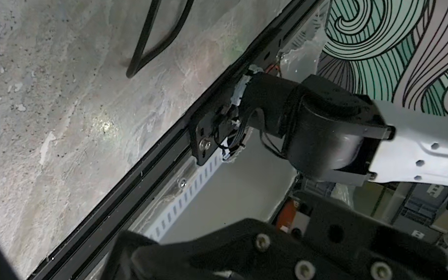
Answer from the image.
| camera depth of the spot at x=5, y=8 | 14.7 cm |
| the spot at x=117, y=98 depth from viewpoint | 24.5 cm |
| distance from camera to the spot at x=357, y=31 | 65.6 cm |
